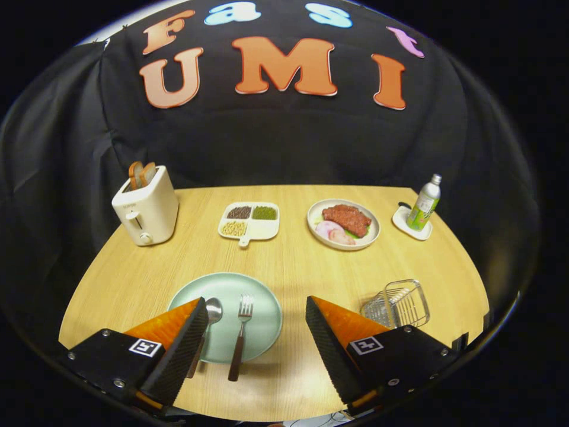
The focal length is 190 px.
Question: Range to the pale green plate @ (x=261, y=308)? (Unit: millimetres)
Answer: About 304 millimetres

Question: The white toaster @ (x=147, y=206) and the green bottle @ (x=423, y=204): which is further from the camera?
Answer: The green bottle

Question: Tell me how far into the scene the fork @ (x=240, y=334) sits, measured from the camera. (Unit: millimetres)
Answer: About 255 millimetres

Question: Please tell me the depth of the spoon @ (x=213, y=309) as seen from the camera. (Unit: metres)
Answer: About 0.286 metres

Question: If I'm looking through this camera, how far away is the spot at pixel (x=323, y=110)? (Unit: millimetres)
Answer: About 613 millimetres

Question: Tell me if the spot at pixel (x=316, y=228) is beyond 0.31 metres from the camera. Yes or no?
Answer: Yes

